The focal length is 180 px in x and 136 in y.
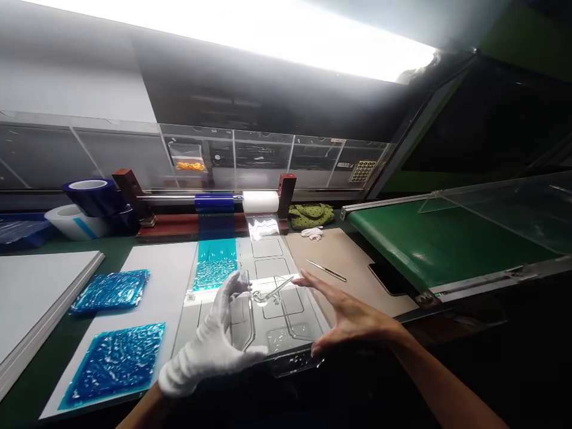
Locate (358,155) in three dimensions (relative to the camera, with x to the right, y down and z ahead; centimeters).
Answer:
(32.9, -35.8, 83.6)

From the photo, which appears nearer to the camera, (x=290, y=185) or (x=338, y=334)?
(x=338, y=334)

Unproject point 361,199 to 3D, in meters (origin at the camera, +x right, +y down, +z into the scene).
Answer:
(0.418, -0.114, 1.021)

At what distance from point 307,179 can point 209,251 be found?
1.878 ft

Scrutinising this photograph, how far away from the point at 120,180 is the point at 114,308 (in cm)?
46.6

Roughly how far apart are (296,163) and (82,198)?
0.76 metres

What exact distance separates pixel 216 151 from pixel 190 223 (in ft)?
1.28

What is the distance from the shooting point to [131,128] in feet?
1.81

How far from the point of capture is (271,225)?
2.414 ft

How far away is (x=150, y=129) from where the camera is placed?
571 millimetres

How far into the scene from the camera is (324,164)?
0.81 m

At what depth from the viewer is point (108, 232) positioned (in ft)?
2.35

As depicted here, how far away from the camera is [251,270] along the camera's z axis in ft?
2.13

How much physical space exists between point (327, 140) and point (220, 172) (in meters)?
0.46

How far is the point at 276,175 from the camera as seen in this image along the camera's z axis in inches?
34.14

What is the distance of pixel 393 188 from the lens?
3.961 ft

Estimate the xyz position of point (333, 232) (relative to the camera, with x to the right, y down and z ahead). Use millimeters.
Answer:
(227, 115, 877)

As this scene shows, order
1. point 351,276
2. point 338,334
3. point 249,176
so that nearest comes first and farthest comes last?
point 338,334
point 351,276
point 249,176

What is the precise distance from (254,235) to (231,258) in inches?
5.52

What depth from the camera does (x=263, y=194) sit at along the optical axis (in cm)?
73.3

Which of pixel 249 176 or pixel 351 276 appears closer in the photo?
pixel 351 276

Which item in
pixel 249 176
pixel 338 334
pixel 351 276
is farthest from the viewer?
pixel 249 176

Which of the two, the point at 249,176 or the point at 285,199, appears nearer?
the point at 285,199
